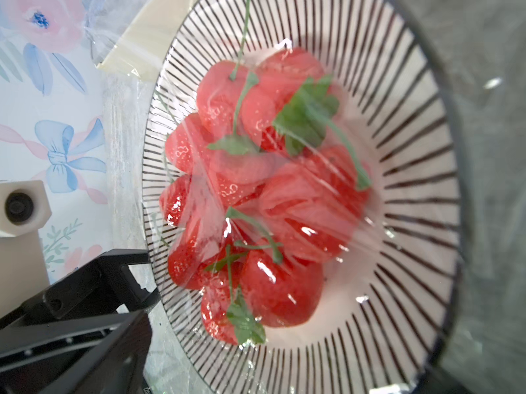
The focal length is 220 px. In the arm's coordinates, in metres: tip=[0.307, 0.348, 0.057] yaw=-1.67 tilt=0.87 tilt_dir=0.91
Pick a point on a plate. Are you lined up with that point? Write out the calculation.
Plate: pixel (373, 335)
Where the gripper would land if it went straight down: (270, 317)
Offset right in the image ≈ 0.035 m
Offset up in the image ≈ -0.004 m
Image right, in the arm's axes = (cos(yaw), sin(yaw)) = (cos(-1.67), sin(-1.67)) = (-0.099, -0.995)
Image up, in the arm's axes = (-sin(yaw), cos(yaw)) = (0.995, -0.099)
Move = offset right × image right + offset up × image up = 0.035 × (-0.099, -0.995) + (-0.004) × (0.995, -0.099) = (-0.007, -0.034) m
New position = tip + move = (0.307, 0.348) + (-0.007, -0.034) = (0.300, 0.314) m
Distance to move = √((-0.007)² + (-0.034)²) = 0.035 m
Lined up (within 0.02 m)? 0.035 ≥ 0.02, so no
